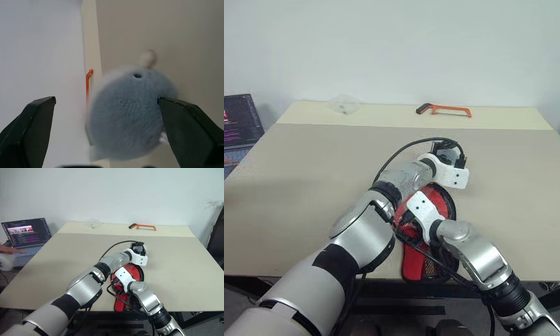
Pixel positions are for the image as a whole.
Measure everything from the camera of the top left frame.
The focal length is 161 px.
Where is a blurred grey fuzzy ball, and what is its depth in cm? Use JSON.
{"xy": [130, 112], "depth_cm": 10.4}
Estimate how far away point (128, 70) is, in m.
0.118
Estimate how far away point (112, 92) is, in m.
0.108
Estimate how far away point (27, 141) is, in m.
0.063
